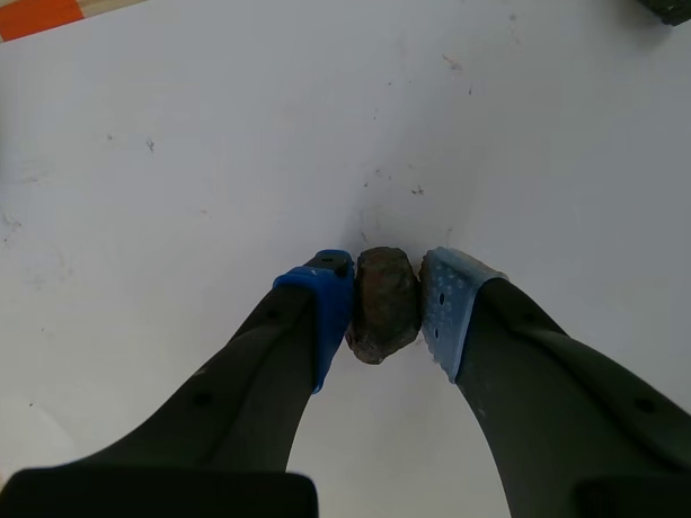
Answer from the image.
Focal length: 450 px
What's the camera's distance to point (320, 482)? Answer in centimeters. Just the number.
13.9
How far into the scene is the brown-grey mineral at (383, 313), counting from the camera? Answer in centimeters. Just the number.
11.9
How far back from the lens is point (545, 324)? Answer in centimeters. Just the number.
9.4
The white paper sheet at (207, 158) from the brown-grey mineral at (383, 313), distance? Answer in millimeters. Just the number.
60
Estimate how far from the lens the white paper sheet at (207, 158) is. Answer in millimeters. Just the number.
111
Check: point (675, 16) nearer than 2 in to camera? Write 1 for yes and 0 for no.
0
